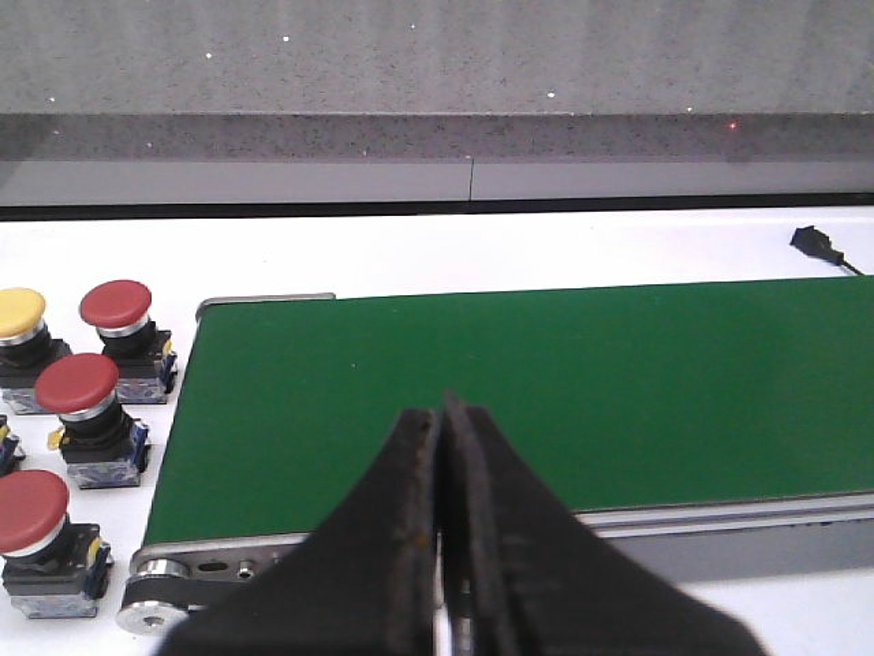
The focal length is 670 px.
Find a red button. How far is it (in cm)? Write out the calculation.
Pixel: (116, 304)
Opposite edges: (81, 304), (149, 304)
Apparent size = 149 - 81 = 68 px
Actual size: about 3.6 cm
Depth = focal length * actual size / apparent size = 670 * 3.6 / 68 = 35.5 cm
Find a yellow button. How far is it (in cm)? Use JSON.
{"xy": [22, 306], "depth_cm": 37.4}
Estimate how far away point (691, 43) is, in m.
0.641
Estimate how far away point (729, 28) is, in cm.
67.8
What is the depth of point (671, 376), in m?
0.352
